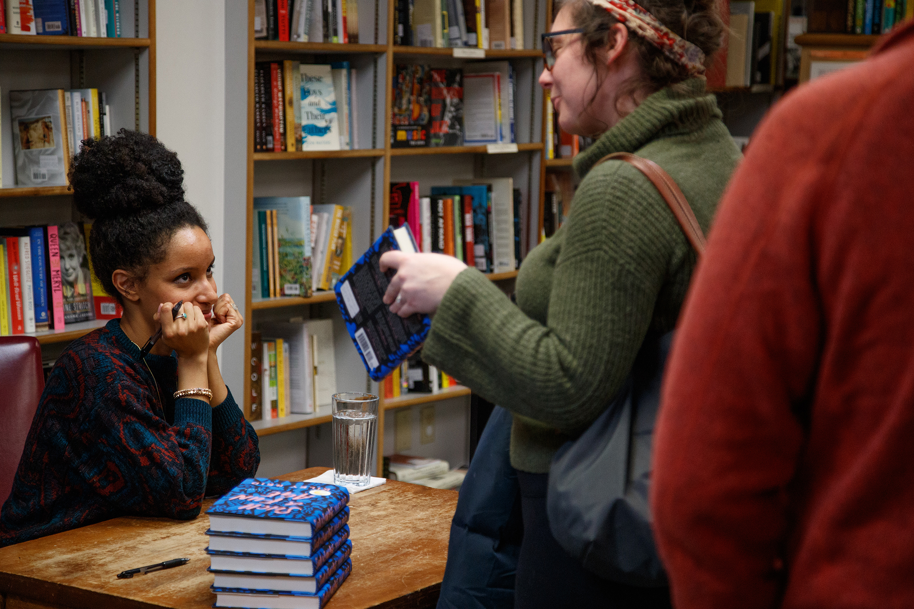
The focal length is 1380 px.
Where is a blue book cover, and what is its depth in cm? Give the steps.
Position in the image: (374, 314)
Endpoints: (381, 233), (383, 378)
Size in pixels = √((383 - 381)² + (378 - 233)²) = 145 px
Real size ≈ 19.5 cm
Distance = focal length × real size / size in pixels = 1380 × 19.5 / 145 = 185.6 cm
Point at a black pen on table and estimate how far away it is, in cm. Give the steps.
Position in the image: (151, 568)
Endpoints: (117, 576), (189, 558)
Size in pixels = √((189 - 117)² + (576 - 558)²) = 74 px
Real size ≈ 10.5 cm
Distance = focal length × real size / size in pixels = 1380 × 10.5 / 74 = 195.8 cm
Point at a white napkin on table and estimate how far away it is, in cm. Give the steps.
Position in the image: (348, 487)
Endpoints: (306, 480), (384, 483)
Size in pixels = √((384 - 306)² + (483 - 480)²) = 78 px
Real size ≈ 13.9 cm
Distance = focal length × real size / size in pixels = 1380 × 13.9 / 78 = 245.9 cm
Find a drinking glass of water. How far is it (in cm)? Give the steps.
Position in the image: (353, 437)
Endpoints: (352, 484), (356, 392)
Size in pixels = √((356 - 352)² + (484 - 392)²) = 92 px
Real size ≈ 16.1 cm
Distance = focal length × real size / size in pixels = 1380 × 16.1 / 92 = 241.5 cm
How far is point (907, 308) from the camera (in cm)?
125.6
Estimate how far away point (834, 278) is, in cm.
127.2
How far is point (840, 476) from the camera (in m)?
1.291
